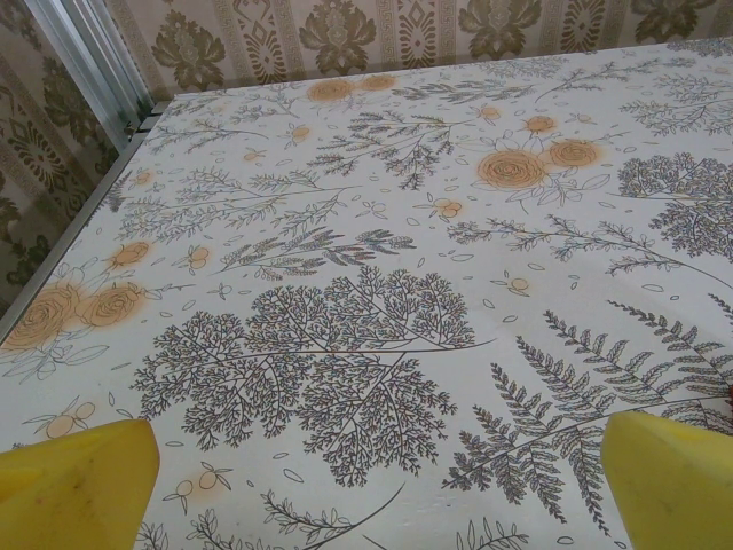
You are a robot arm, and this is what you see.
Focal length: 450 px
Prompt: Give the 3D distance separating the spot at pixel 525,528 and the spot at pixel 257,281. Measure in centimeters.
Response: 16.5 cm

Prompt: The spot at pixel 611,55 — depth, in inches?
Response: 14.1 in

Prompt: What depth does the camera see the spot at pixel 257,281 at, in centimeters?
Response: 23.7 cm

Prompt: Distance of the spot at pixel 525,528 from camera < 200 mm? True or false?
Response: True

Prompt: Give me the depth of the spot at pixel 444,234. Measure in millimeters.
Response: 243 mm

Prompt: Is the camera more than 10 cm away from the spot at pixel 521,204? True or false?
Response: True

